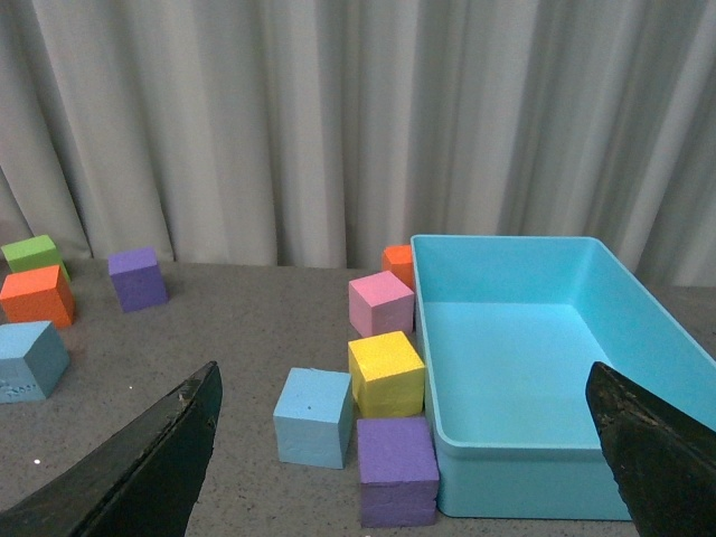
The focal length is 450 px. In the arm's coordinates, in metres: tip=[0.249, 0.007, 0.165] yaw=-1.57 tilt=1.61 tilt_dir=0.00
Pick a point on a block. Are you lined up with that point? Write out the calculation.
Block: at (314, 407)
Where the gripper would land if lowered straight down: below the image
Error right in the image ≈ -0.053 m
Error up in the image ≈ 0.206 m
Image right, in the arm's axes = (cos(yaw), sin(yaw)) = (cos(-1.57), sin(-1.57)) = (0.001, -1.000)
Image up, in the arm's axes = (-sin(yaw), cos(yaw)) = (1.000, 0.001)
Move = error right × image right + error up × image up = -0.053 × (0.001, -1.000) + 0.206 × (1.000, 0.001) = (0.206, 0.053) m
Target = tip + move = (0.249, 0.007) + (0.206, 0.053) = (0.455, 0.060) m
Length of the move = √(0.206² + 0.053²) = 0.213 m
Lined up (within 0.02 m)? 0.213 ≥ 0.02, so no
